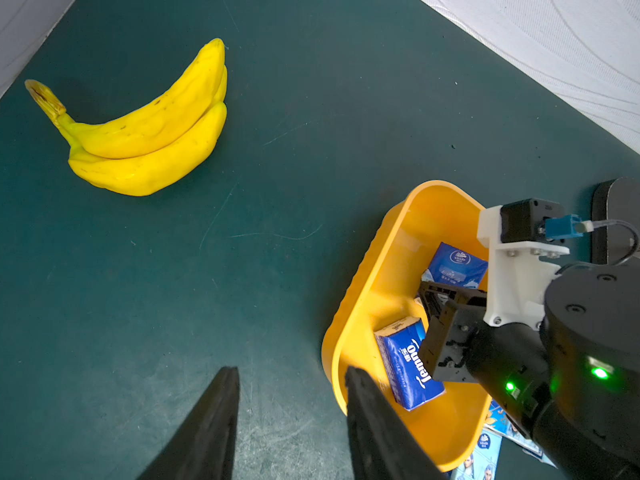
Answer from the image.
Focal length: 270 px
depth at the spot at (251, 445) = 26.2 centimeters
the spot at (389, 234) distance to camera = 26.4 centimeters
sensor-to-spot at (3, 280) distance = 21.4 centimeters
